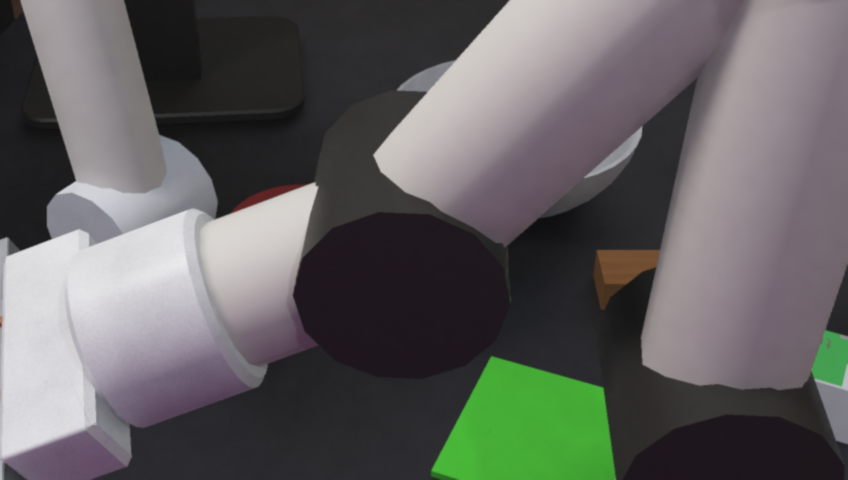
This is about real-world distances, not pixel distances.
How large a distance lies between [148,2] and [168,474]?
1.389ft

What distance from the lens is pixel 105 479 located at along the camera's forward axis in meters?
0.610

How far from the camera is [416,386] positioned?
0.672 m

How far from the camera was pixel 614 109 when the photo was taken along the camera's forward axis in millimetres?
341

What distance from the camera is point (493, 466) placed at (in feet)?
2.028

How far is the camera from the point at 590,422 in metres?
0.646

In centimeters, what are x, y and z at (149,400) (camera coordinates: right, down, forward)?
(-9.8, 5.7, 41.5)

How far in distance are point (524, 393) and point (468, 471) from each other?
2.71 inches

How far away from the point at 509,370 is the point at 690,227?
336 mm

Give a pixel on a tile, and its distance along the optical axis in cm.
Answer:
(528, 429), 64.1 cm

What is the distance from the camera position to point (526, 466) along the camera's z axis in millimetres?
619

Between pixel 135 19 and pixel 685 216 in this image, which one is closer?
pixel 685 216

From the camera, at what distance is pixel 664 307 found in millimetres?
378

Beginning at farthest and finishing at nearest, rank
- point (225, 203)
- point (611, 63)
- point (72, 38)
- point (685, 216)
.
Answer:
1. point (225, 203)
2. point (72, 38)
3. point (685, 216)
4. point (611, 63)

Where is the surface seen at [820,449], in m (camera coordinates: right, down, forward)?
(0.127, 0.067, 0.370)

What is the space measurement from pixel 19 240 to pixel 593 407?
1.305ft

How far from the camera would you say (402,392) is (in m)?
0.668

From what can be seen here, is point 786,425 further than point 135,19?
No
